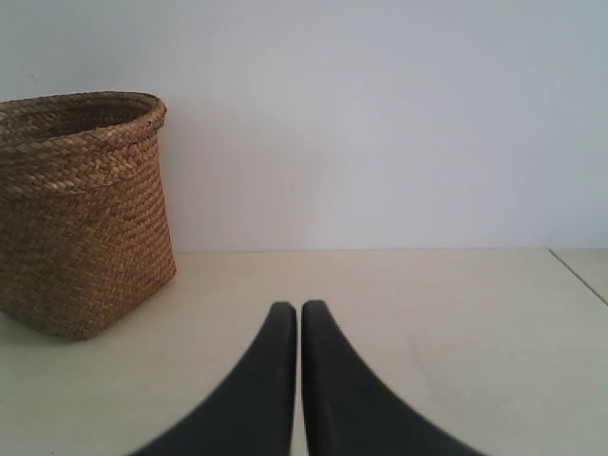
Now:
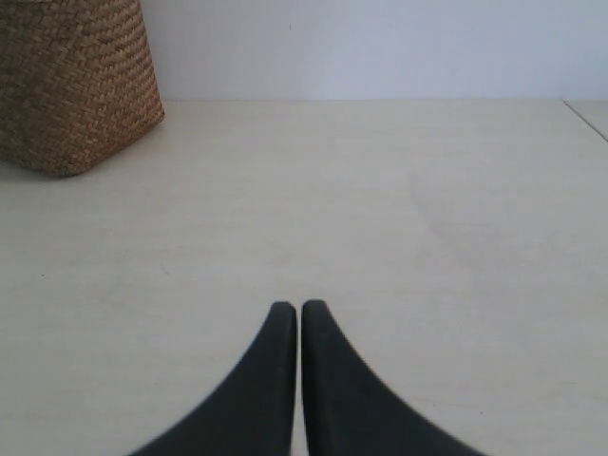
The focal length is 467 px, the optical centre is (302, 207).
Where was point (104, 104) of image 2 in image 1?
[122, 272]
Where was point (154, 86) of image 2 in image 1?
[168, 248]
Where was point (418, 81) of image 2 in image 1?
[411, 233]
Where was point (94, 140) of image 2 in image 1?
[110, 304]
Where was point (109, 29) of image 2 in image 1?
[133, 208]
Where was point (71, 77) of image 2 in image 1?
[95, 252]
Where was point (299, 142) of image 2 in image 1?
[302, 296]
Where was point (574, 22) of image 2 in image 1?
[547, 182]
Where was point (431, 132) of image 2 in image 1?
[426, 283]
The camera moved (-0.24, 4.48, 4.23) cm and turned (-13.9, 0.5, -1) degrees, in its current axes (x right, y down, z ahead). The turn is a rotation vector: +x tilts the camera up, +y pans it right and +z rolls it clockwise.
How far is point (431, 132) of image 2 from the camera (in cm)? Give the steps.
Same point in image 1: (426, 283)
Lens distortion: small
Without the rotation = (426, 283) rotated by (13.9, -0.5, 1) degrees = (420, 171)
Disparity in y = 171 - 132 = 39 px
Pixels from centre = 171 - 207 = -36 px
Depth = (focal length * move down - pixels from centre * move ahead) / disparity = (467 * 4.48 - (-36) * 4.23) / 39 = (2092.16 - (-152.28)) / 39 = 2244.44 / 39 = 57.5 cm
